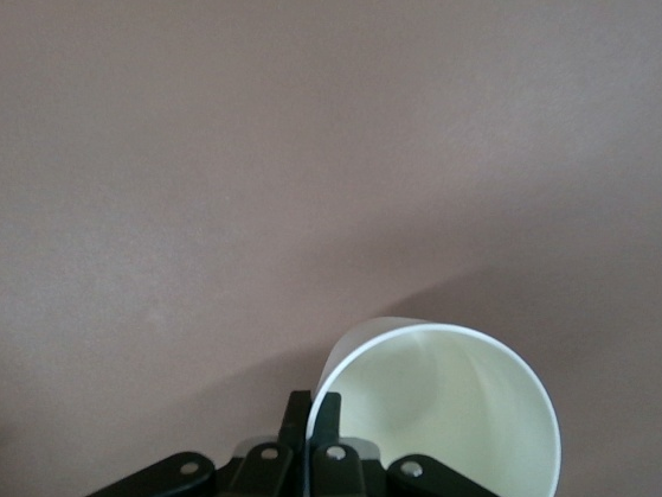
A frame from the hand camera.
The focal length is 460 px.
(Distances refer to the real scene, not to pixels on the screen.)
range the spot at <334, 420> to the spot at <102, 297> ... 19.1 cm
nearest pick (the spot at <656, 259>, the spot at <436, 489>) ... the spot at <436, 489>
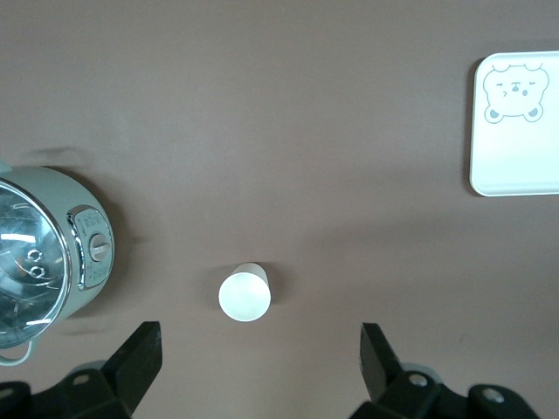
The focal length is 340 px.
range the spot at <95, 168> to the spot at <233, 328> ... 35.9 cm
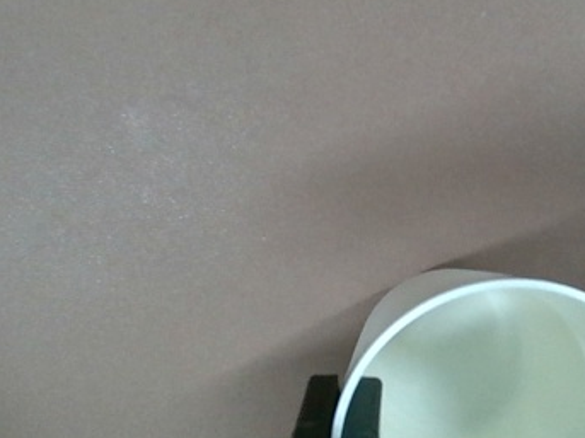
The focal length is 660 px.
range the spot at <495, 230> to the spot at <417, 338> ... 4.4 cm
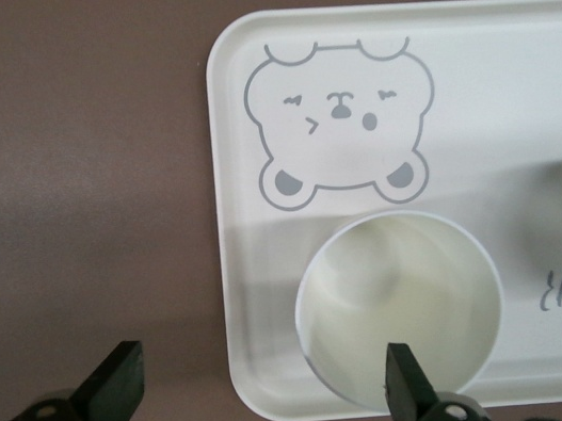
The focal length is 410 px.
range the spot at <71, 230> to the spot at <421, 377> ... 19.8 cm
